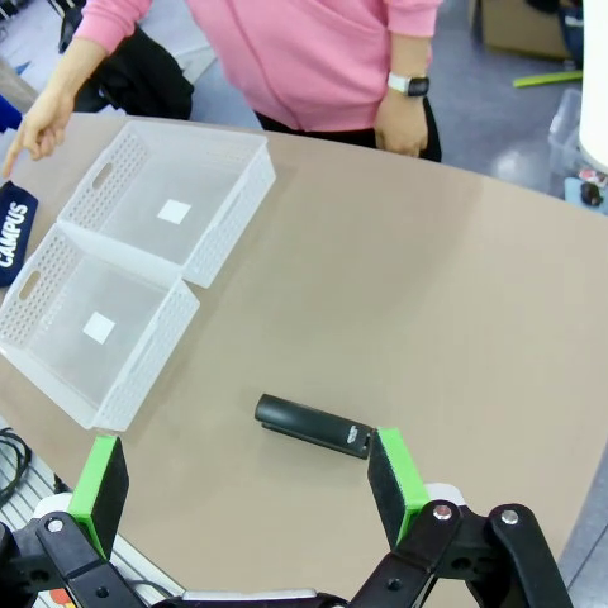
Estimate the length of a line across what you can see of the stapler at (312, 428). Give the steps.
Physical size ≈ 3.1 cm
Edges: (308, 441), (318, 411)
Size in pixels = √((318 − 308)² + (441 − 411)²) = 32 px
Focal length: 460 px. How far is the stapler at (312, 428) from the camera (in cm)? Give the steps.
Depth = focal length × physical size / size in pixels = 460 × 3.1 / 32 = 44.6 cm
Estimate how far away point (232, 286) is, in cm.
58.5
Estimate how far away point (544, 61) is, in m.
1.575
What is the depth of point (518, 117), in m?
1.525
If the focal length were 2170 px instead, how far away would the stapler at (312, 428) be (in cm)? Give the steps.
Depth = focal length × physical size / size in pixels = 2170 × 3.1 / 32 = 210.2 cm
